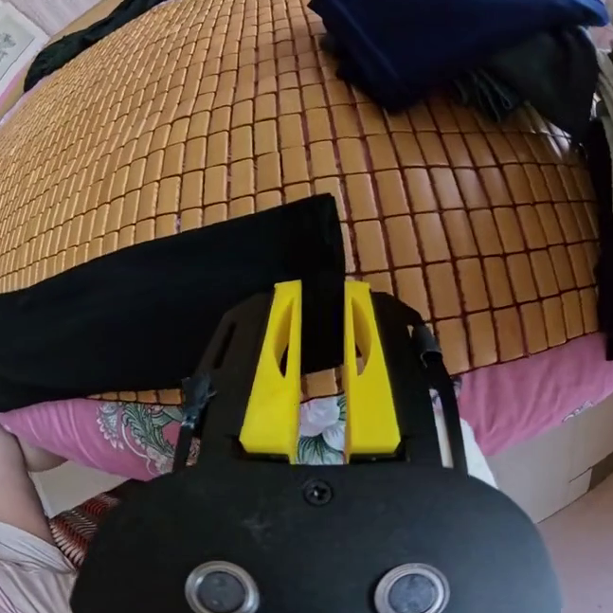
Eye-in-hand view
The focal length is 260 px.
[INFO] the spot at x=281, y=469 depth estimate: 51 millimetres.
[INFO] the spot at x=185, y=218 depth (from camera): 190 millimetres.
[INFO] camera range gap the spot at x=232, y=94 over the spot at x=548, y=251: 56 millimetres.
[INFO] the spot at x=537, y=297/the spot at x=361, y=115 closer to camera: The spot at x=537, y=297.
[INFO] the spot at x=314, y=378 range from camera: 165 millimetres.
